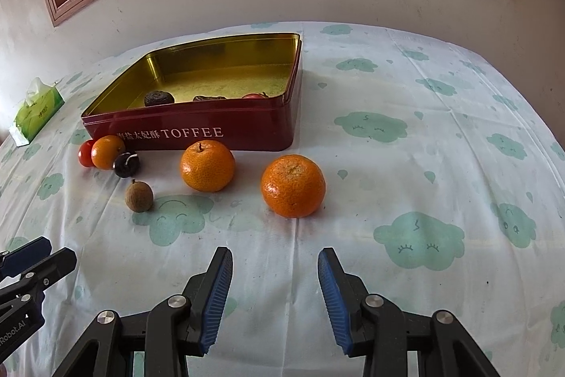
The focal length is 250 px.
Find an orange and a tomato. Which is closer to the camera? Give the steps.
Orange: pixel (292, 184), depth ~ 14.7 cm
Tomato: pixel (85, 160), depth ~ 21.0 cm
Comparison: 14.7 < 21.0
Answer: orange
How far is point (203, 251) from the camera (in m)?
0.156
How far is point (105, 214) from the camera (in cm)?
18.0
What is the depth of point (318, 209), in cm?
16.8
